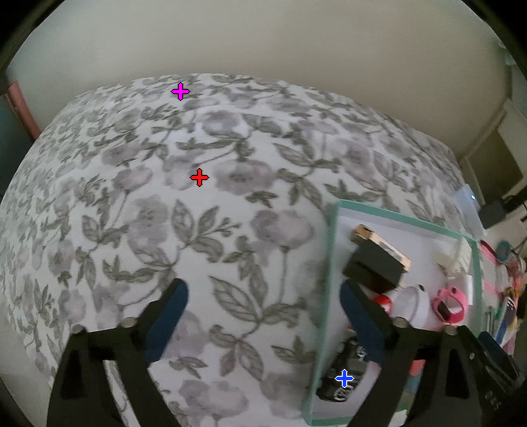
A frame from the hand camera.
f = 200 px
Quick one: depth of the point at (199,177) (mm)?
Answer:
About 239 mm.
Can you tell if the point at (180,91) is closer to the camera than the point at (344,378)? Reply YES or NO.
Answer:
NO.
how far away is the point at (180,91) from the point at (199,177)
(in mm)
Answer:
About 254 mm.
